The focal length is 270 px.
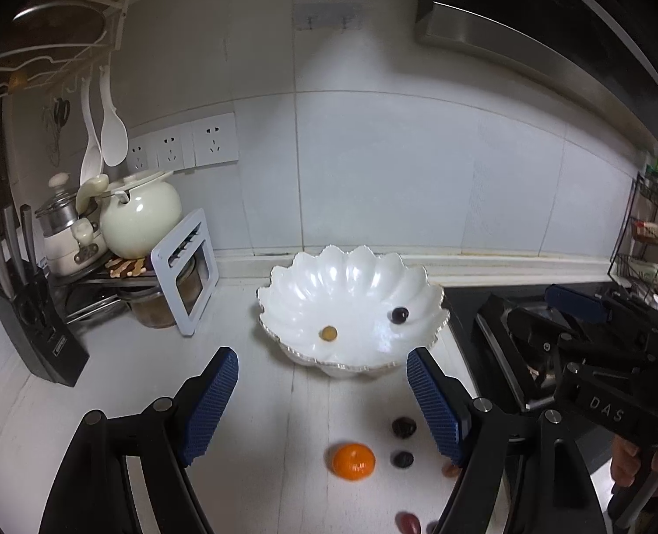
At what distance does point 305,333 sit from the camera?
0.399 m

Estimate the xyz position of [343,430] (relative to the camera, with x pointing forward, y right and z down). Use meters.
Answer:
(0.277, 0.019, 0.193)

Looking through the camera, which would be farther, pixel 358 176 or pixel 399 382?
pixel 358 176

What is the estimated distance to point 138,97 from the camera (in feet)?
1.136

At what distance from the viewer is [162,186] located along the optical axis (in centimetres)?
36.3

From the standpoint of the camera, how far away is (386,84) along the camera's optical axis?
14.56 inches

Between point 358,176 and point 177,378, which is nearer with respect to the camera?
point 177,378

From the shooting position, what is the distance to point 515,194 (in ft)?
1.525

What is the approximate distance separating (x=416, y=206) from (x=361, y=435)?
0.405m

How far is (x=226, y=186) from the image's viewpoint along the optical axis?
464 mm

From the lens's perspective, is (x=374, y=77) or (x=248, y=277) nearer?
(x=374, y=77)

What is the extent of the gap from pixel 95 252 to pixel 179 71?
366 mm

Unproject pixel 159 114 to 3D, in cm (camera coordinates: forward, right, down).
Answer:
(37.3, -31.6, -29.3)

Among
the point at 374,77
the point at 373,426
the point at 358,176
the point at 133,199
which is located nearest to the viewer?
the point at 373,426

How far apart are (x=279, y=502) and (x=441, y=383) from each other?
0.249 m

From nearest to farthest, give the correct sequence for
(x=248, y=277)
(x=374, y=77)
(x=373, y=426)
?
(x=373, y=426)
(x=374, y=77)
(x=248, y=277)

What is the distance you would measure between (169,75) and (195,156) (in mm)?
180

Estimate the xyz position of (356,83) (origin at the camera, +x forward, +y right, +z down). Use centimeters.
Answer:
(37.0, 4.7, -30.6)

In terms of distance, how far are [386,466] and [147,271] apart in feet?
1.373

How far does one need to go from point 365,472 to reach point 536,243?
0.638 m

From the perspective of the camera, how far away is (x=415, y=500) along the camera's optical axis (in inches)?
7.57

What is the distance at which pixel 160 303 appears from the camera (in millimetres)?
383

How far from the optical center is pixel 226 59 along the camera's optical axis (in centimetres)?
33.5
